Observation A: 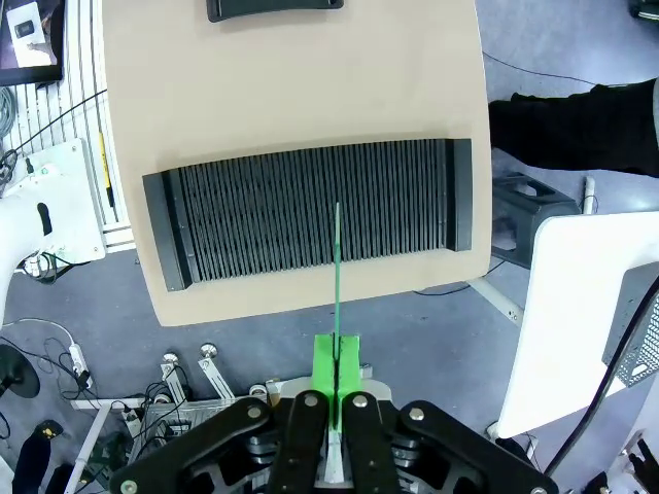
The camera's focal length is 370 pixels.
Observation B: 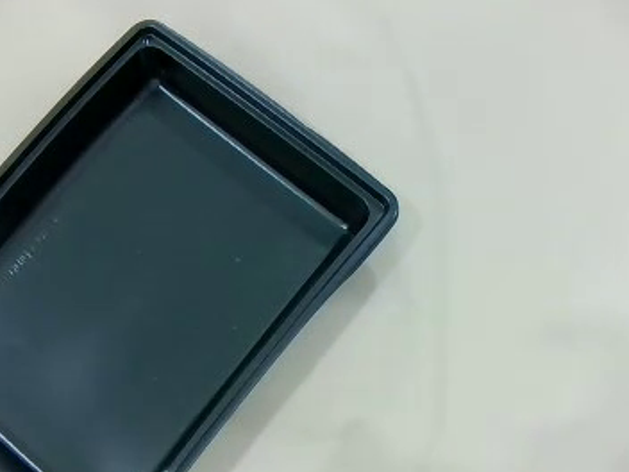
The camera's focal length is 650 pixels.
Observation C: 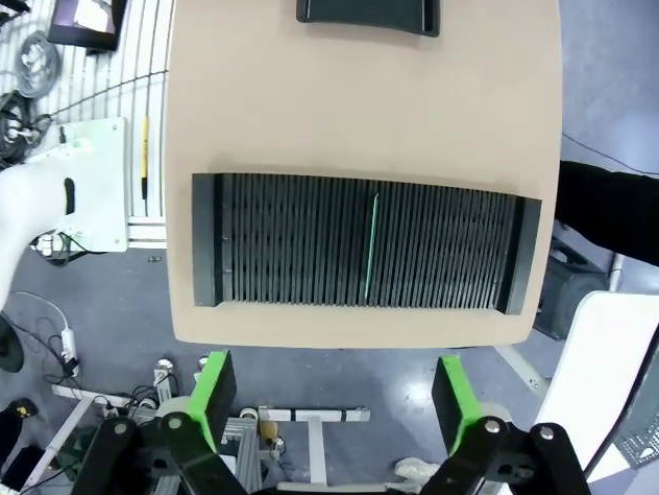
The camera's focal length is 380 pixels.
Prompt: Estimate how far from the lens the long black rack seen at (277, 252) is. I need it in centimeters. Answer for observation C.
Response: Depth: 50.3 cm.

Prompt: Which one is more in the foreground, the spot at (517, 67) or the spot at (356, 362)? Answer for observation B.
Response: The spot at (356, 362) is nearer.

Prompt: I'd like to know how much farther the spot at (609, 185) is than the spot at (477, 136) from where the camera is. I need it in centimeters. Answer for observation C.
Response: Looks like 36.8 cm.

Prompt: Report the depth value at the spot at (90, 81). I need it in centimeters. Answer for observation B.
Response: It's roughly 26.2 cm from the lens.

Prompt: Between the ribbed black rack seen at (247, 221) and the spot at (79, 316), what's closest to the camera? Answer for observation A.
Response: I'd say the ribbed black rack seen at (247, 221).

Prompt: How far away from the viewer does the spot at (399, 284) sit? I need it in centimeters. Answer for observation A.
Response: Looks like 62.7 cm.

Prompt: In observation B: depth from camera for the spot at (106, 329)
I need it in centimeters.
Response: About 25.8 cm.

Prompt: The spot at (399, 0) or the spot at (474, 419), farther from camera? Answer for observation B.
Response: That's the spot at (399, 0).

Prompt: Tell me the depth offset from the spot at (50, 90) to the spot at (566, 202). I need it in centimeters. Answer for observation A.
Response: The spot at (566, 202) sits 66.6 cm further back.

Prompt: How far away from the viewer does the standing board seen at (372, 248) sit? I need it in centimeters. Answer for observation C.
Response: Close to 51.2 cm.

